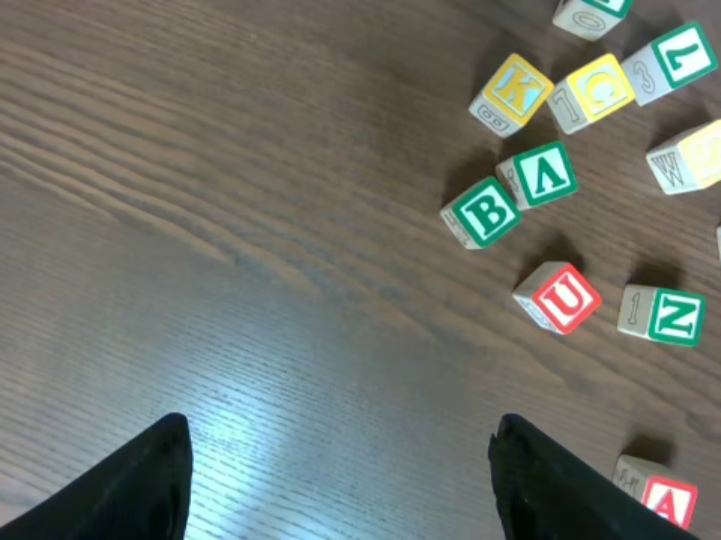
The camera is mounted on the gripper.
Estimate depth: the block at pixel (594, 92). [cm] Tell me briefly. The block at pixel (594, 92) sits about 26.8 centimetres away.
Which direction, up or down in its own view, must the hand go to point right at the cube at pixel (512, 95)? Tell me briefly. That's a move up.
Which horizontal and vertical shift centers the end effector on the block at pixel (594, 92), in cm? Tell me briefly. That's 14.1 centimetres to the right and 4.3 centimetres up.
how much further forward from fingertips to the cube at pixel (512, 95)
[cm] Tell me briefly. 21.3 centimetres or so.
